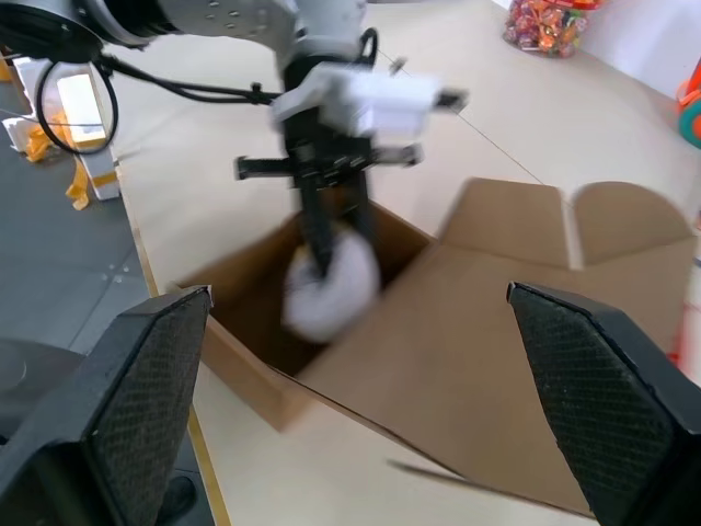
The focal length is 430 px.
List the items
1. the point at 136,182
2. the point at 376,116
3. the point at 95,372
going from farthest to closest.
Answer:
the point at 136,182 > the point at 376,116 > the point at 95,372

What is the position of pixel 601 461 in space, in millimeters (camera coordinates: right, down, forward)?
(41, 32, 69)

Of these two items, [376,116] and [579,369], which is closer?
[579,369]

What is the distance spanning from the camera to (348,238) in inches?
11.18

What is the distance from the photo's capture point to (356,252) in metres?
0.278

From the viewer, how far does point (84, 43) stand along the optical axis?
29.4 centimetres

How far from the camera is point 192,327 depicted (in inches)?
3.62

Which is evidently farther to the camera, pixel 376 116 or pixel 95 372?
pixel 376 116

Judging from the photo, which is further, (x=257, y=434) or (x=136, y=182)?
(x=136, y=182)

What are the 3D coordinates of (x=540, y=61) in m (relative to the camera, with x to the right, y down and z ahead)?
(0.343, -0.355, 0.750)

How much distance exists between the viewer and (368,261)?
0.281m

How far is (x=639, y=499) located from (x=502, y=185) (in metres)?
0.253

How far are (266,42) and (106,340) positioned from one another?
0.913ft

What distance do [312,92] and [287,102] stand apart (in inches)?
1.24

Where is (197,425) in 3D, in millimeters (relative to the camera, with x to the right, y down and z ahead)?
(-93, 102, 269)

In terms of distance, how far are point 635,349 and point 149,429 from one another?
7.7 cm

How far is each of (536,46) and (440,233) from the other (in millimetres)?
636

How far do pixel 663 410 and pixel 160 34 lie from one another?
353 millimetres

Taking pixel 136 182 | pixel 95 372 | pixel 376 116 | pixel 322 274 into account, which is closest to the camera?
pixel 95 372

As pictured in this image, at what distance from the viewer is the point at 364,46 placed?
0.283m

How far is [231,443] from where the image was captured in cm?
26.3

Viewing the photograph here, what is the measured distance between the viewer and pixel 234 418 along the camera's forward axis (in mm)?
271

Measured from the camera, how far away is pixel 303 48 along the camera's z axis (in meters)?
0.267
